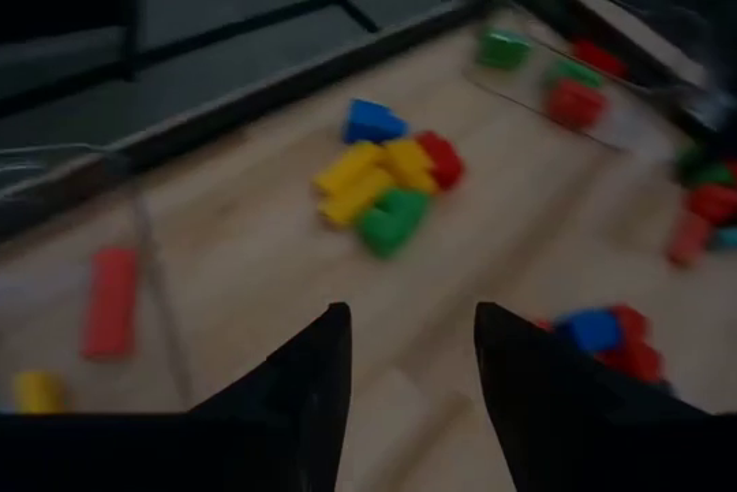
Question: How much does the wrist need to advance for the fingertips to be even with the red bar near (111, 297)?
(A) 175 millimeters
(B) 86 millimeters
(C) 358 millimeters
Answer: A

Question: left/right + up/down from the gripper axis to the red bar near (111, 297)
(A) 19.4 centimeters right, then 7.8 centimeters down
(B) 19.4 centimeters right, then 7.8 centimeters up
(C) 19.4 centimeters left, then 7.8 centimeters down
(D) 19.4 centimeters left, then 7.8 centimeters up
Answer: C

